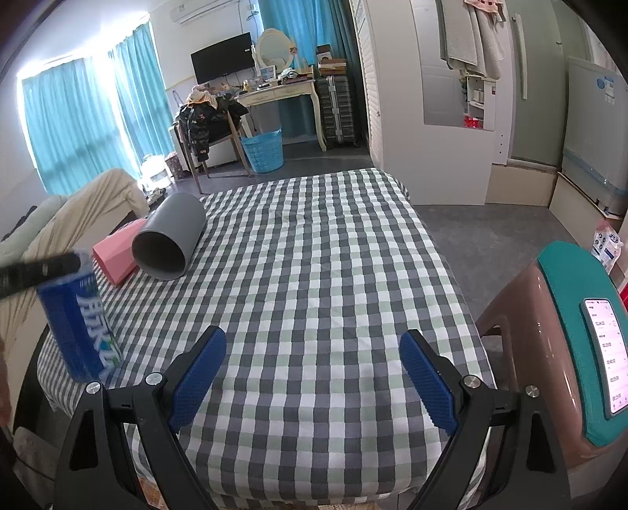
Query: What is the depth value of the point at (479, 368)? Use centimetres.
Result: 13 centimetres
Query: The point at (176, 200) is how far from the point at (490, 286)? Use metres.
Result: 0.98 metres
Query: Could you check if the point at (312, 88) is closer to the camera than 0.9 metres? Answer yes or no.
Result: No
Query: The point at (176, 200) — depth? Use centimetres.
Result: 26 centimetres
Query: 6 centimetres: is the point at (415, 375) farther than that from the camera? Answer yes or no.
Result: Yes
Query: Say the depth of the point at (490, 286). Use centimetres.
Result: 74 centimetres
